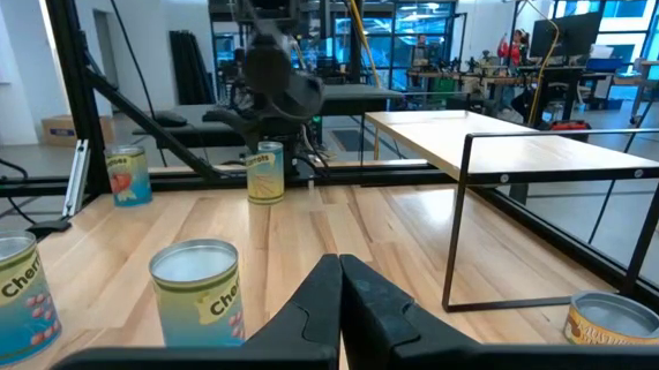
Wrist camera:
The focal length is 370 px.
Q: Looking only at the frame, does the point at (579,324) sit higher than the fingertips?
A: No.
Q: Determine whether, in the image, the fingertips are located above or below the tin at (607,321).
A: In the image, the fingertips are above the tin at (607,321).
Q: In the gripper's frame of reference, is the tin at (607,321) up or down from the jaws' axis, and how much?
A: The gripper should go 6.0 in down.
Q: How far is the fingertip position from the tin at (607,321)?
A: 13.4 in away.
